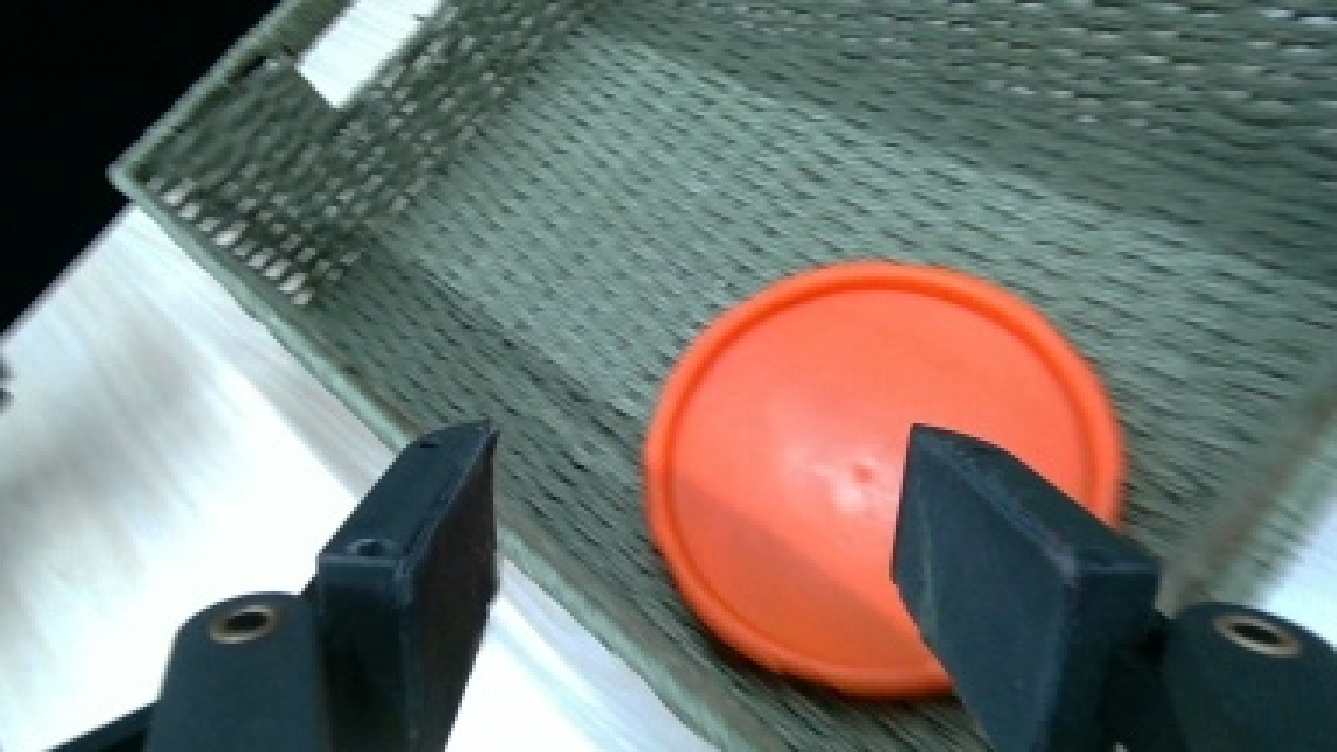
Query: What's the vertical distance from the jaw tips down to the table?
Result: approximately 16.7 centimeters
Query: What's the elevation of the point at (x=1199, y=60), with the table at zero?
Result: approximately 4.4 centimeters
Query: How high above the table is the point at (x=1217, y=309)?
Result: approximately 0.0 centimeters
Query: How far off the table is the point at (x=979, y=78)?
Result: approximately 1.6 centimeters
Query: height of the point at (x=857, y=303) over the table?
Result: approximately 1.9 centimeters
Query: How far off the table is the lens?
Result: approximately 26.8 centimeters
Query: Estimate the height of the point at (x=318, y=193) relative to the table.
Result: approximately 5.0 centimeters
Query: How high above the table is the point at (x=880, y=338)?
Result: approximately 1.9 centimeters
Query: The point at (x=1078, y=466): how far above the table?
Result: approximately 1.8 centimeters
